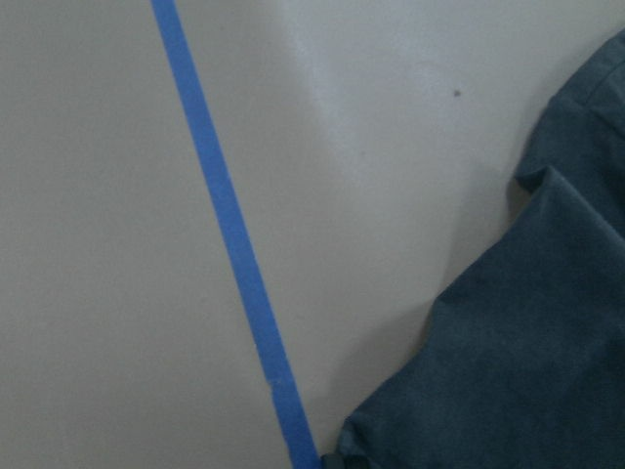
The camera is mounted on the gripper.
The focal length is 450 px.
1. Which of pixel (118, 202) or pixel (530, 175) is the shorter distance from the camera? Reply in plain English.
Of pixel (118, 202) and pixel (530, 175), the one in front from the camera's view is pixel (118, 202).
2. Give me the direct distance from pixel (310, 310) to pixel (126, 222). Reply in plain English.
A straight line from pixel (310, 310) to pixel (126, 222) would be 0.080 m long.
3. As seen in the photo, which lies farther from the camera: pixel (41, 418) or pixel (361, 143)? Reply in plain English.
Checking pixel (41, 418) against pixel (361, 143), the farther from the camera turns out to be pixel (361, 143).
